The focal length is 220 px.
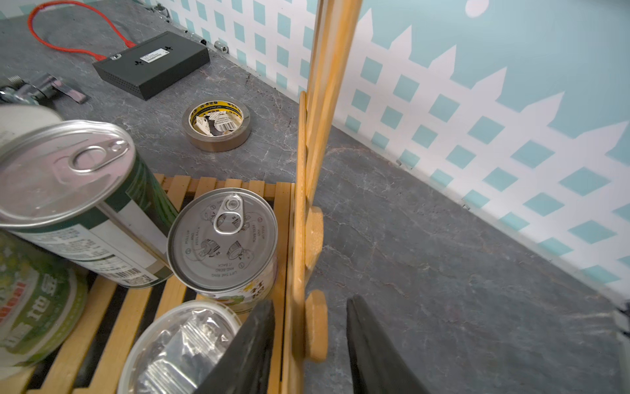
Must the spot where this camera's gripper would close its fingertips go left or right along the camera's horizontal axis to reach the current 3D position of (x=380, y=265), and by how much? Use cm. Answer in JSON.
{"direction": "right", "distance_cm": 8.6}

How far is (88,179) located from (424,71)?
1.249 ft

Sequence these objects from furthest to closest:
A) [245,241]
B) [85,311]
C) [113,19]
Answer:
[113,19] > [85,311] > [245,241]

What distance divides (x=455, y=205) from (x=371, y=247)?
0.17 meters

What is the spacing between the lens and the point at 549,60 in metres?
0.24

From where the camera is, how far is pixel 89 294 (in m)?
0.20

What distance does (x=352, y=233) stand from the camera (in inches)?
11.51

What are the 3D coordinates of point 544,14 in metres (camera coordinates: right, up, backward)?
(0.239, 0.167, -0.224)

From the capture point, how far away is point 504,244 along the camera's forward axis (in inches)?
12.47

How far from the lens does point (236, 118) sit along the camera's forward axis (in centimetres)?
36.9

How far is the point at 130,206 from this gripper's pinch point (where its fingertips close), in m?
0.14

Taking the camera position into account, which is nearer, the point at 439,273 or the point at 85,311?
the point at 85,311

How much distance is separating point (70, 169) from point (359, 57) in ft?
1.21

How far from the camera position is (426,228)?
313 mm

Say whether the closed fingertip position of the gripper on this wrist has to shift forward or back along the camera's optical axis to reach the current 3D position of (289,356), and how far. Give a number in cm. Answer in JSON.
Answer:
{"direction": "back", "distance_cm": 1.8}

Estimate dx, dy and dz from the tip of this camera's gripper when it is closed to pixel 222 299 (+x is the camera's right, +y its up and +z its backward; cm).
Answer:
(-6.2, -2.1, -6.0)

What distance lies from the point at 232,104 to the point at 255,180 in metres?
0.14

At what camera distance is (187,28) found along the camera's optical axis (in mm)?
564

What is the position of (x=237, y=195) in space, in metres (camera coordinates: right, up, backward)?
(-0.059, -0.003, -0.179)

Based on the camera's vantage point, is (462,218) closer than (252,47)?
Yes

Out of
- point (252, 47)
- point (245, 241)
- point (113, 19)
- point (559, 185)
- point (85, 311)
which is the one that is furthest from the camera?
point (113, 19)

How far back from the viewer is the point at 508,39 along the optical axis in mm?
249

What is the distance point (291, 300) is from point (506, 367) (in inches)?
11.58

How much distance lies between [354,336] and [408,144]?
0.37 meters

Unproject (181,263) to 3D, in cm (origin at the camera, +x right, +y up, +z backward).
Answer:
(-8.8, -4.6, -15.1)

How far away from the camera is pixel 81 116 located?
1.104 feet

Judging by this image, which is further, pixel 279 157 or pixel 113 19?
pixel 113 19
